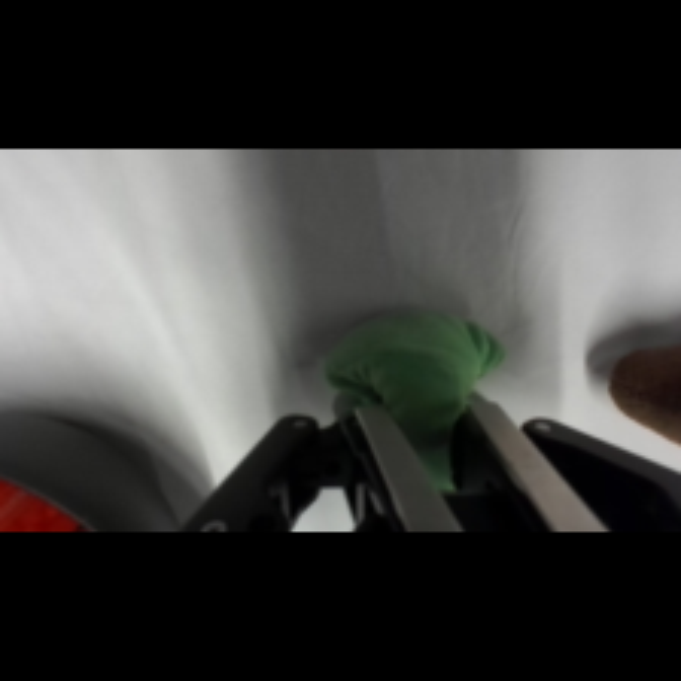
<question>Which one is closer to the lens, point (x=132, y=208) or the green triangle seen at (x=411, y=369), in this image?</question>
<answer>the green triangle seen at (x=411, y=369)</answer>
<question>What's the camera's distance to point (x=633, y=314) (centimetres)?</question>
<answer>16.2 cm</answer>
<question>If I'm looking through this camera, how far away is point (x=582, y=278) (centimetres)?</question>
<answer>15.8 cm</answer>
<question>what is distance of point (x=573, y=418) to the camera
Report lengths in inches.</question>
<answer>6.9 in</answer>
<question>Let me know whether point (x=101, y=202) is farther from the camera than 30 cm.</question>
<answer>no</answer>
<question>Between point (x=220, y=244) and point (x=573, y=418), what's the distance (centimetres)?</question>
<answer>18.0 cm</answer>
